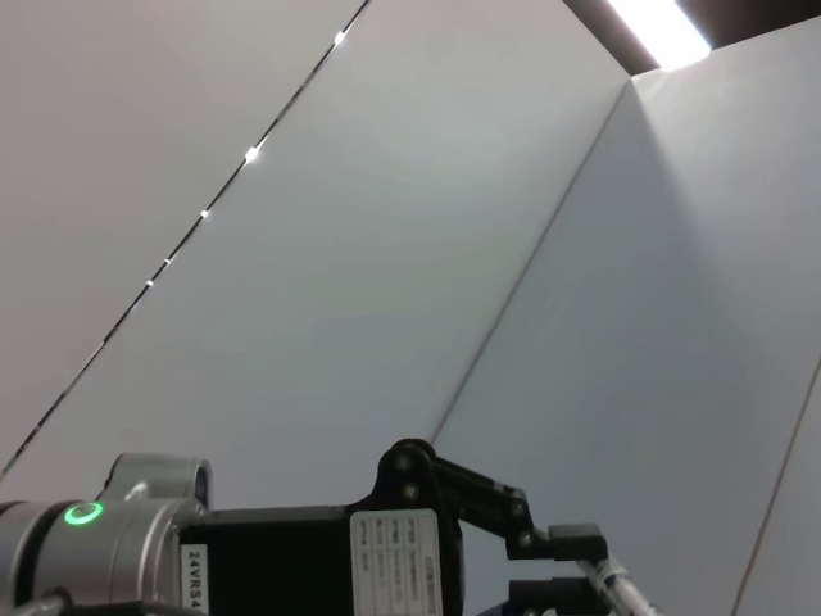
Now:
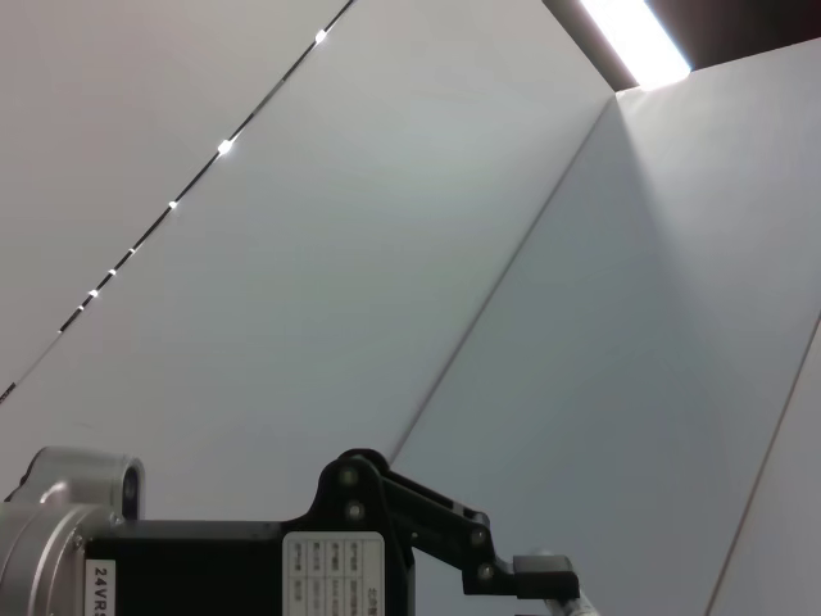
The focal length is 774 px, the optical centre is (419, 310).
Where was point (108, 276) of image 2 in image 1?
[146, 287]
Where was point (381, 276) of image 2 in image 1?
[408, 273]
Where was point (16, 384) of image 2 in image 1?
[64, 394]
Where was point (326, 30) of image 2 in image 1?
[344, 31]
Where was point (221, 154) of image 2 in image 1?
[248, 161]
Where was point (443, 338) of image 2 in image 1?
[471, 330]
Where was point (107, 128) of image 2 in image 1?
[137, 144]
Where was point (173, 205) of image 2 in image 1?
[205, 214]
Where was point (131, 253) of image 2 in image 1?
[166, 264]
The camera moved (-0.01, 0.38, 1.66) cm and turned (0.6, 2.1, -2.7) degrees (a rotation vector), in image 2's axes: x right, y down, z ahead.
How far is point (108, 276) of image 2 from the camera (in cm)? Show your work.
In image 1: (146, 287)
Lens distortion: small
Corrected for the turn = (146, 287) rotated by (-0.6, -2.1, 2.7) degrees = (115, 281)
Parallax in x = 115 - 108 = 7 px, too small to triangulate
Depth by eye ~ 75.1 cm
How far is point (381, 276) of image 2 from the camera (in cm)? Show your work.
In image 1: (408, 273)
Lens distortion: small
Corrected for the turn = (408, 273) rotated by (-0.6, -2.1, 2.7) degrees = (381, 280)
Parallax in y = 280 - 276 = 4 px, too small to triangulate
Depth by eye ~ 90.8 cm
